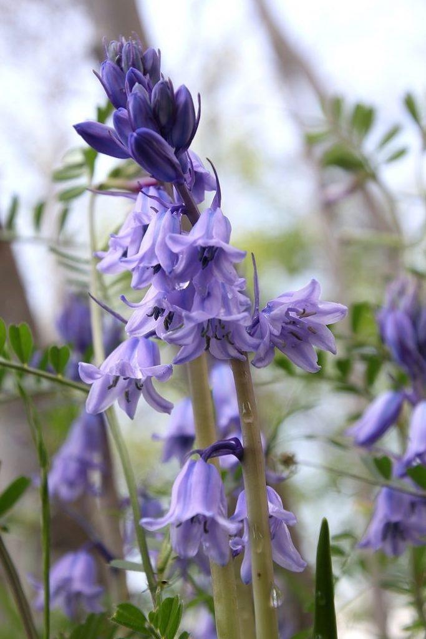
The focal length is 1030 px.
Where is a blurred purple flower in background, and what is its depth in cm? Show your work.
Pixel: (78, 460)
Opposite edges: (65, 501), (93, 415)
Span in the image = √((93 - 65)² + (501 - 415)²) = 90 px
Actual span ≈ 2.4 cm
Distance = focal length · actual span / span in the image = 1030 · 2.4 / 90 = 27.5 cm
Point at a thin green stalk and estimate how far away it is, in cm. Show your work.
Pixel: (134, 500)
Opposite edges: (109, 408), (155, 604)
Span in the image = √((155 - 109)² + (604 - 408)²) = 201 px
Actual span ≈ 3.8 cm
Distance = focal length · actual span / span in the image = 1030 · 3.8 / 201 = 19.5 cm
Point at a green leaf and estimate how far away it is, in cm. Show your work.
Pixel: (343, 158)
Opposite edges: (324, 153), (366, 165)
Span in the image = √((366 - 324)² + (165 - 153)²) = 44 px
Actual span ≈ 1.4 cm
Distance = focal length · actual span / span in the image = 1030 · 1.4 / 44 = 32.8 cm
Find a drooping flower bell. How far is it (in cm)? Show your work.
Pixel: (198, 513)
Opposite edges: (191, 460), (211, 558)
Span in the image = √((211 - 191)² + (558 - 460)²) = 100 px
Actual span ≈ 1.6 cm
Distance = focal length · actual span / span in the image = 1030 · 1.6 / 100 = 16.5 cm
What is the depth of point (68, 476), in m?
0.279
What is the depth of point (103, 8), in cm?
34.7
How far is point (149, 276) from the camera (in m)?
0.174
